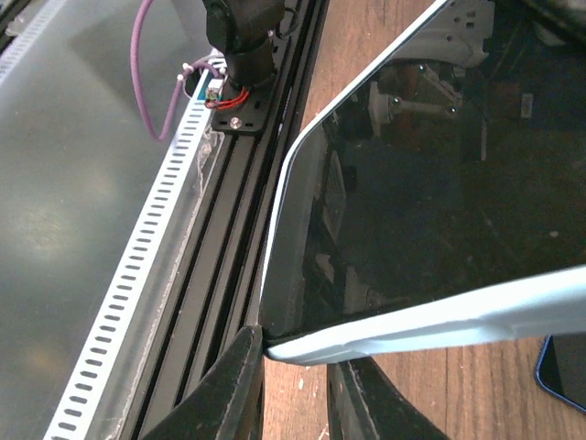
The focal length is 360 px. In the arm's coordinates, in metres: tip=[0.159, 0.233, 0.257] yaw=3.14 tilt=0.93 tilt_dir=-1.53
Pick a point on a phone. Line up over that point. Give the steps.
Phone: pixel (560, 370)
Spot straight below the gripper: (297, 349)
Gap right in the picture ≈ 0.206 m
Gap up in the picture ≈ 0.016 m (as if seen from straight overhead; perspective puts the point's pixel below the landing spot)
Picture right, in the arm's axes = (cos(yaw), sin(yaw)) = (cos(3.14), sin(3.14)) = (-1.000, 0.002)
Picture up, in the arm's axes = (-sin(yaw), cos(yaw)) = (-0.002, -1.000)
Move = gap right × picture right + gap up × picture up = 0.206 × (-1.000, 0.002) + 0.016 × (-0.002, -1.000) = (-0.206, -0.016) m
New position = tip + move = (0.159, 0.233) + (-0.206, -0.016) = (-0.047, 0.217) m
Length of the move = √((-0.206)² + (-0.016)²) = 0.207 m
Already lined up (within 0.02 m)? 0.207 ≥ 0.02, so no
